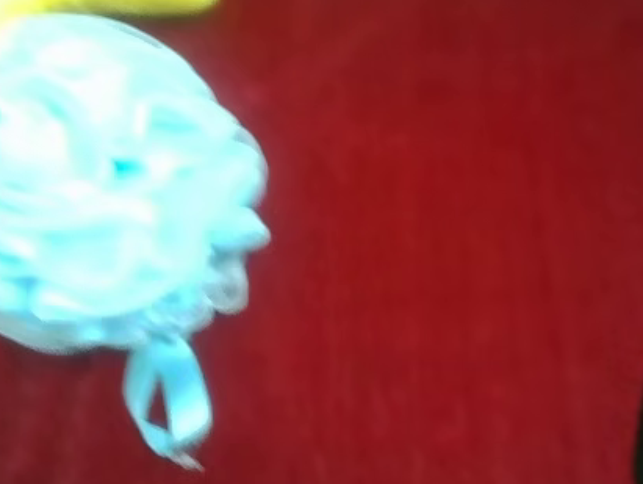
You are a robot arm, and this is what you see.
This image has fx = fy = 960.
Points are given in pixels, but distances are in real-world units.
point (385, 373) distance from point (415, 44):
0.186 m
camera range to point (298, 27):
0.513 m
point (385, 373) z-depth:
0.391 m
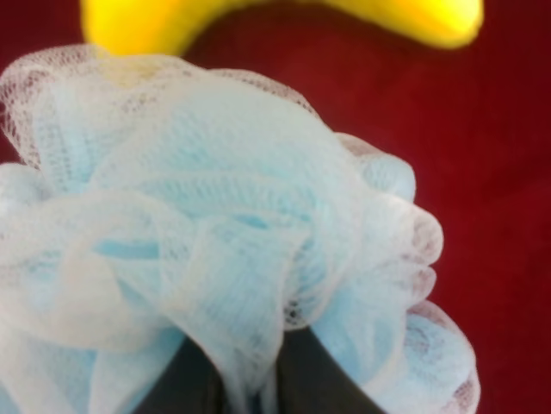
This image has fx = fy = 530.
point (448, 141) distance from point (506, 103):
0.029 m
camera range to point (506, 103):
0.229 m
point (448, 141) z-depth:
0.232 m
